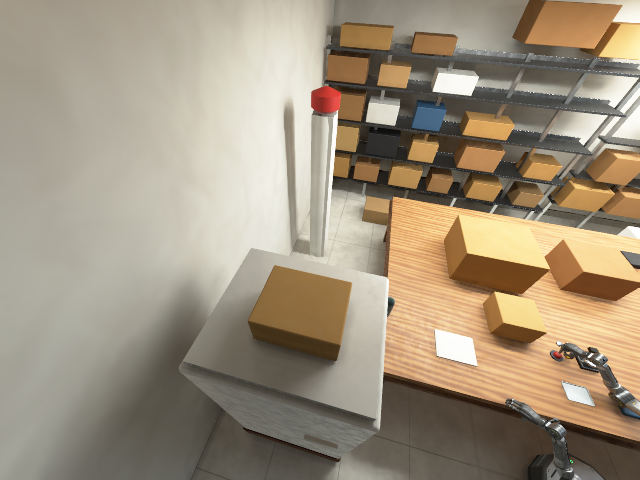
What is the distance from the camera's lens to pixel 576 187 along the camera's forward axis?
3.835m

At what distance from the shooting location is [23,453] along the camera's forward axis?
32.89 inches

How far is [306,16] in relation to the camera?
252.9 centimetres

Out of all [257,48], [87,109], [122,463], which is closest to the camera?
[87,109]

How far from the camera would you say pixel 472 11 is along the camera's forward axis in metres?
3.177

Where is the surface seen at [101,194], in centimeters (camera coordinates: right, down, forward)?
(-80.8, -16.8, 91.4)

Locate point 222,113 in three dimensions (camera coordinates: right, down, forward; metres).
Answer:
(-0.596, -0.774, 1.513)

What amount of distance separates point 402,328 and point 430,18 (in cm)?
398.7

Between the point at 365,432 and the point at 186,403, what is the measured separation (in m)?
1.452

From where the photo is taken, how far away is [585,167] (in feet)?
13.378

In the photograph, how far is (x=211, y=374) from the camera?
3.351 ft

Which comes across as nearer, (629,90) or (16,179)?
(16,179)

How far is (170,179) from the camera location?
3.999 feet

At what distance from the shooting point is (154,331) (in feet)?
4.330

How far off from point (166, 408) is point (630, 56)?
547.8 cm

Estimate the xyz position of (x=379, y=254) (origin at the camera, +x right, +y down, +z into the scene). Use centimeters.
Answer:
(93.8, 22.9, 390.0)

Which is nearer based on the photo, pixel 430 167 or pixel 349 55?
pixel 349 55

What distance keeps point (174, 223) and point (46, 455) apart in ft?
3.258

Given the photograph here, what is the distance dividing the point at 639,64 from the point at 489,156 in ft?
5.658

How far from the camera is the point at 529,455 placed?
225.9cm

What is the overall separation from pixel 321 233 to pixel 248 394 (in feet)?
8.422

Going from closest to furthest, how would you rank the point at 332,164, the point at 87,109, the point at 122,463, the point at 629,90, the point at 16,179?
the point at 16,179, the point at 87,109, the point at 122,463, the point at 332,164, the point at 629,90

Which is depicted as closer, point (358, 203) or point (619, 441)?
point (619, 441)
